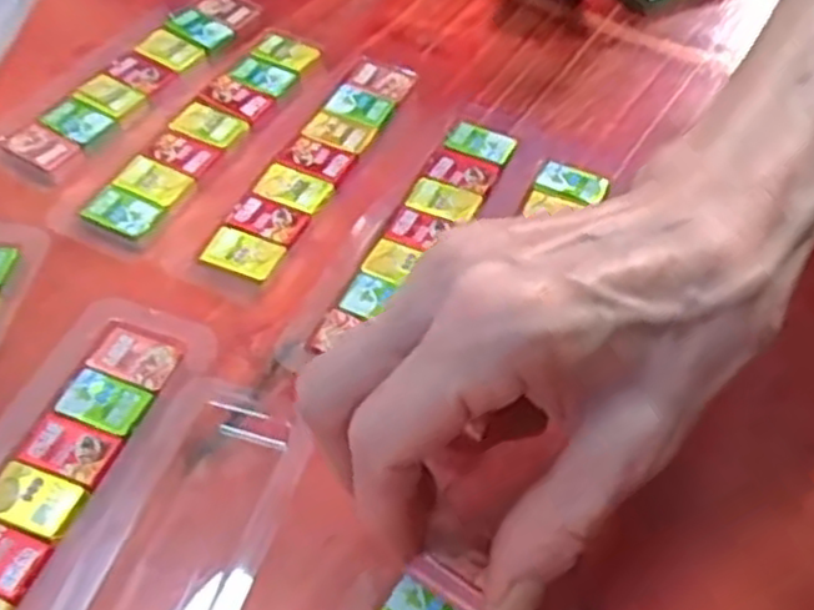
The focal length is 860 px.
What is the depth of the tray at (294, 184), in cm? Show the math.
Endpoints: (388, 64), (227, 272)
True span ≈ 9.9 cm
Span in pixels = √((388 - 227)² + (272 - 64)²) = 263 px
Distance from the camera = focal length × true span / span in pixels = 860 × 9.9 / 263 = 32.4 cm
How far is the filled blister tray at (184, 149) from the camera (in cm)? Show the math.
Endpoints: (104, 231), (298, 39)
True span ≈ 10.5 cm
Span in pixels = √((298 - 104)² + (231 - 39)²) = 273 px
Distance from the camera = focal length × true span / span in pixels = 860 × 10.5 / 273 = 33.1 cm
